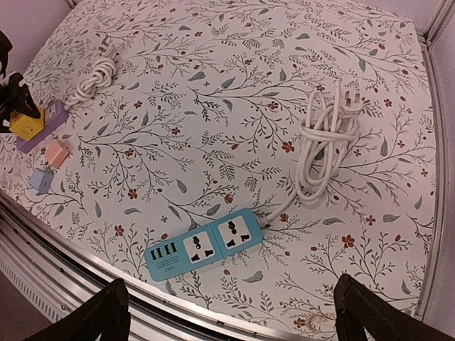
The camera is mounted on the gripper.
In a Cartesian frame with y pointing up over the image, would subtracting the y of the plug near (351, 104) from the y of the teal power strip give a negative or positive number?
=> negative
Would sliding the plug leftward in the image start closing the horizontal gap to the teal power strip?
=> yes
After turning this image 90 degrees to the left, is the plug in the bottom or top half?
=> top
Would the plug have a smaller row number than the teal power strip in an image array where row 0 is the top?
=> yes
